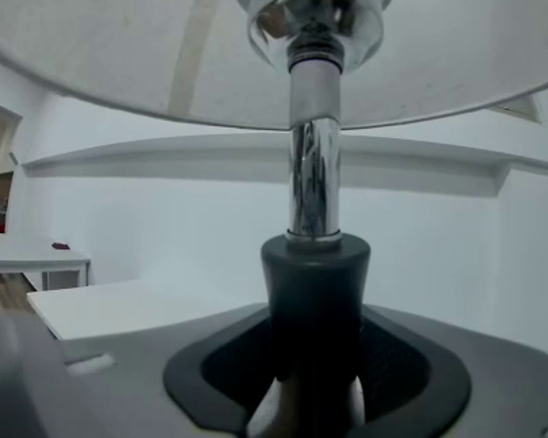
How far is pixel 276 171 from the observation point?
836mm

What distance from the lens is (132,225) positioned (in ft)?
3.58

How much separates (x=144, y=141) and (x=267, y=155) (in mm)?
657

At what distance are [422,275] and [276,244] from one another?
0.83 metres

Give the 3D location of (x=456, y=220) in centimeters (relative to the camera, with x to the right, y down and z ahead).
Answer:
(71.8, 1.7, 61.3)

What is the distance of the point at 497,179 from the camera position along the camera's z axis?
54.8 cm

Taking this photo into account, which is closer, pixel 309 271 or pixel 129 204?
pixel 309 271

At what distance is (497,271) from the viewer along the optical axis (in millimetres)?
537

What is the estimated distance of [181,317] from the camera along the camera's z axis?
2.389 feet

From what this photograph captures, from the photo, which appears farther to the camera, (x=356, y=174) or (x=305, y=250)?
(x=356, y=174)

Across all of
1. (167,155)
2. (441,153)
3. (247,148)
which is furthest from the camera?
(167,155)

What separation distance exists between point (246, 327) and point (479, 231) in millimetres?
978

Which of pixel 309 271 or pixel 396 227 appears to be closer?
pixel 309 271

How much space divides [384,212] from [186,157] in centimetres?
95.2

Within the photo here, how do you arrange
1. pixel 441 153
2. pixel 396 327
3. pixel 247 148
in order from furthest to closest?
pixel 247 148 > pixel 441 153 > pixel 396 327

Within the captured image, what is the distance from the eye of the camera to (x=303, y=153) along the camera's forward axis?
74 millimetres

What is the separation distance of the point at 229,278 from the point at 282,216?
13.86 inches

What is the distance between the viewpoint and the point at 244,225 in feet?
2.84

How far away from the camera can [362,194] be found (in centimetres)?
72.7

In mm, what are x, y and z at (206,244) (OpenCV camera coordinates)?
(-300, 115, 921)

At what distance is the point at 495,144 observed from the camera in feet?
1.48

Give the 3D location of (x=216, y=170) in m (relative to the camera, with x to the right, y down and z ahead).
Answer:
(-0.267, -0.219, 0.930)

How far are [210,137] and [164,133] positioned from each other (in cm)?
25.5
